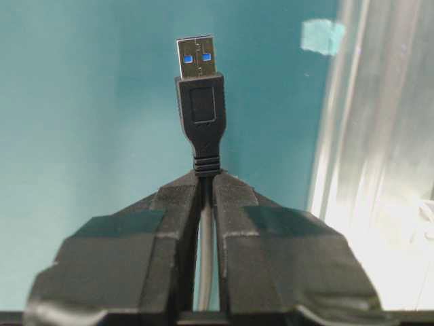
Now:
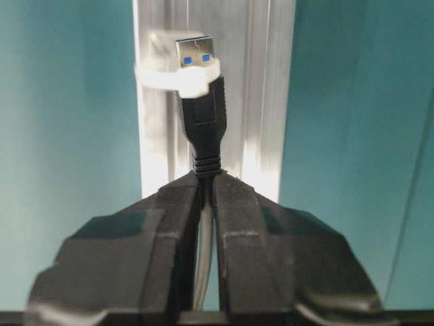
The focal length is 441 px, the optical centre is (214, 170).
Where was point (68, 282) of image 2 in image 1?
on the gripper
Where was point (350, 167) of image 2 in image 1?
out of view
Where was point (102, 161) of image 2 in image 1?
out of view
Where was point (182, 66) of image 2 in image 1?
moved
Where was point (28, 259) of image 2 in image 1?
out of view
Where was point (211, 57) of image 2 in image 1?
moved
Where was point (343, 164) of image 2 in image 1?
out of view
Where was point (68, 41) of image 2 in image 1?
out of view
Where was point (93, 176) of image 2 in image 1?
out of view
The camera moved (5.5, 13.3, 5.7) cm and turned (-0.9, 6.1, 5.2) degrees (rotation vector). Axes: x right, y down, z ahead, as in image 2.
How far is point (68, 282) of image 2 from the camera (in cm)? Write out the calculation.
Match in image 1: it moves with the camera, so can't triangulate
Depth ≈ 6.6 cm
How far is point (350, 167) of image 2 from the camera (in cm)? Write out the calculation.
Match in image 1: out of view, so can't triangulate
Depth ≈ 22.6 cm
